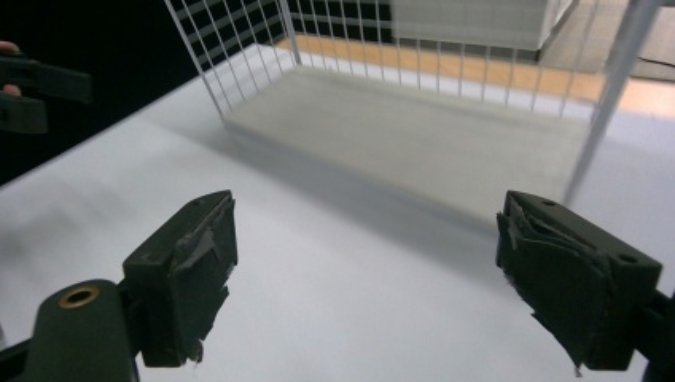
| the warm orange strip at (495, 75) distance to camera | 44.7 centimeters |
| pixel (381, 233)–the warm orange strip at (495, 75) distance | 29.1 centimeters |
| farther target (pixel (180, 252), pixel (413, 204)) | Pixel (413, 204) |
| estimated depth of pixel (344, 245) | 29.8 centimeters |
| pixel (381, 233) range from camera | 29.9 centimeters |
